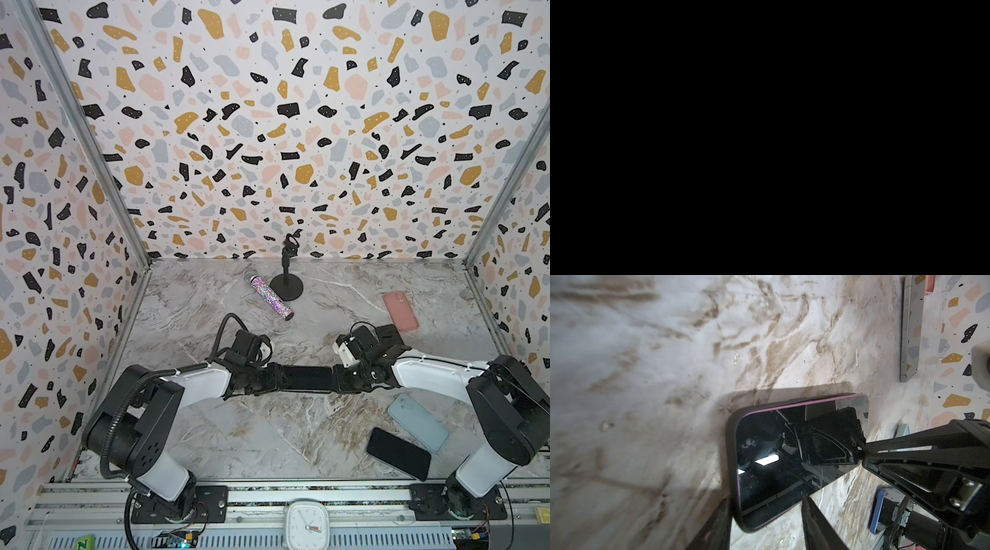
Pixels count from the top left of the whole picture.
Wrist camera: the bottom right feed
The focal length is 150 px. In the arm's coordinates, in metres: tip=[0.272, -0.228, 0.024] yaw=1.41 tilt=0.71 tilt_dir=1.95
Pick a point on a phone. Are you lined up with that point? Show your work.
Phone: pixel (787, 465)
Where the gripper would land if lowered straight down: (761, 505)
Offset right in the image: about 0.022 m
Offset up in the image: about 0.018 m
Image right, in the arm's axes = (cos(yaw), sin(yaw)) = (cos(1.41), sin(1.41)) = (0.160, 0.987)
Image up, in the arm's axes = (-sin(yaw), cos(yaw)) = (-0.987, 0.160)
Move = offset right * image right + offset up * image up = 0.022 * (0.160, 0.987) + 0.018 * (-0.987, 0.160) = (-0.014, 0.025) m
New position = tip + move = (0.272, -0.228) + (-0.014, 0.025) = (0.258, -0.203) m
Distance to move = sqrt((-0.014)^2 + 0.025^2) = 0.029 m
Lined up (within 0.02 m)? 0.029 >= 0.02, so no
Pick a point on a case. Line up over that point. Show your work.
Case: pixel (731, 461)
Where the gripper would land if lowered straight down: (761, 505)
Offset right in the image: about -0.017 m
Offset up in the image: about 0.029 m
Image right, in the arm's axes = (cos(yaw), sin(yaw)) = (cos(1.41), sin(1.41)) = (0.160, 0.987)
Image up, in the arm's axes = (-sin(yaw), cos(yaw)) = (-0.987, 0.160)
Move = offset right * image right + offset up * image up = -0.017 * (0.160, 0.987) + 0.029 * (-0.987, 0.160) = (-0.031, -0.012) m
New position = tip + move = (0.272, -0.228) + (-0.031, -0.012) = (0.241, -0.240) m
Distance to move = sqrt((-0.031)^2 + (-0.012)^2) = 0.033 m
Lined up before the move (within 0.02 m)? 0.033 >= 0.02, so no
